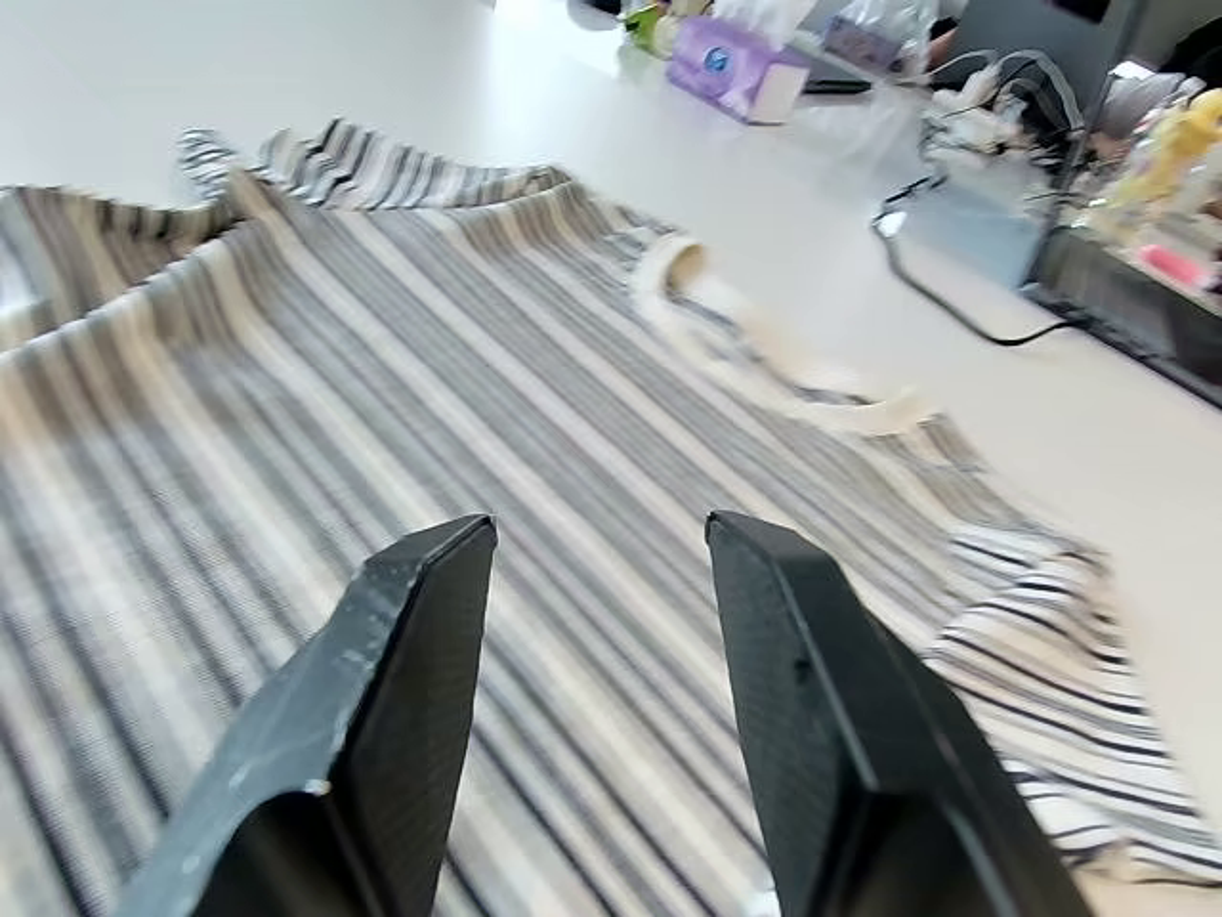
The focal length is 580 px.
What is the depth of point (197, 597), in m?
0.145
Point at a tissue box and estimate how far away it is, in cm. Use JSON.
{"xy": [722, 62], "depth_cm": 58.5}
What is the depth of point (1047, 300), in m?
0.447
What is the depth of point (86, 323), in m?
0.185
